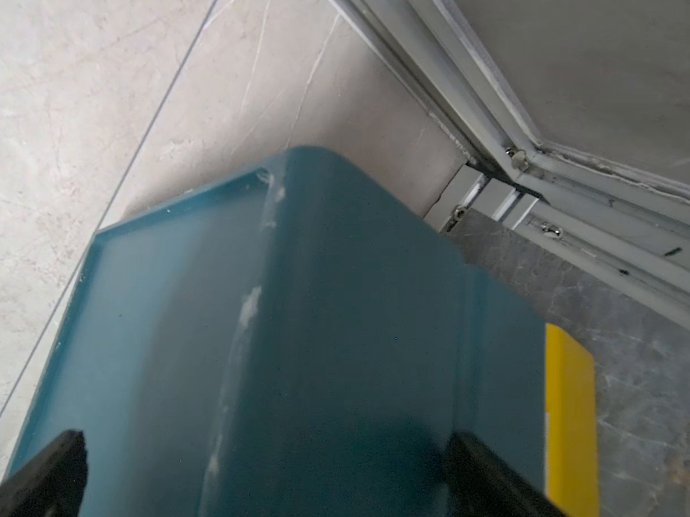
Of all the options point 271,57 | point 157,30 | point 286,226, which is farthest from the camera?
point 271,57

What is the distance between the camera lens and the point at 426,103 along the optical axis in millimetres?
271

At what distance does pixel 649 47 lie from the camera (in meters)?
0.198

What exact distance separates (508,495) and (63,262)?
10.12 inches

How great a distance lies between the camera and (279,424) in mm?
72

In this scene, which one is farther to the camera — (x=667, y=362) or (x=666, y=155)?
(x=666, y=155)

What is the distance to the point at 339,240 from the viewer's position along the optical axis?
0.087m

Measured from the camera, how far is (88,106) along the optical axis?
0.609ft

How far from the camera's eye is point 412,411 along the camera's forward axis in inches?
3.94

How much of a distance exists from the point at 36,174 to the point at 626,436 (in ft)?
1.131

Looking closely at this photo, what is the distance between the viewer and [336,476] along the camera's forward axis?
81 millimetres

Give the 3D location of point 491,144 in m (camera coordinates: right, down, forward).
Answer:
(0.108, -0.083, 0.313)

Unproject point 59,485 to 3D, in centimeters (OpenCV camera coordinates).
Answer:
(-6.2, 4.6, 7.4)

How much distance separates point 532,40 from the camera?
0.233 meters

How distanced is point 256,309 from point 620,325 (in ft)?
0.777

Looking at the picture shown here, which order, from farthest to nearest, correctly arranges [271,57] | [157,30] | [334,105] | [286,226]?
[334,105] → [271,57] → [157,30] → [286,226]

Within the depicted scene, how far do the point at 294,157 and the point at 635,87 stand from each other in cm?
22.2

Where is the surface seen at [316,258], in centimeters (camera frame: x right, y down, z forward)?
(-0.7, 0.0, 8.1)

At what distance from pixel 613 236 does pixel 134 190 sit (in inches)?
11.91

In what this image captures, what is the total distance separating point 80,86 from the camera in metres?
0.180

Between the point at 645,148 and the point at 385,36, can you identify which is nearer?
the point at 385,36

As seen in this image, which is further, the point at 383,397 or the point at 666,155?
the point at 666,155

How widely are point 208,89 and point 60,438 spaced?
188 millimetres
